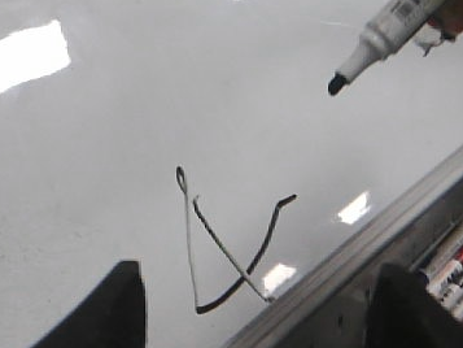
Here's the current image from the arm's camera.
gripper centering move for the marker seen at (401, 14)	Right by 0.05 meters, then up by 0.03 meters.
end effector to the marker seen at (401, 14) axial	0.12 meters.
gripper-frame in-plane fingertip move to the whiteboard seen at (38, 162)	Left by 0.11 meters, then down by 0.06 meters.
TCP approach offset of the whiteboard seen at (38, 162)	0.21 meters.
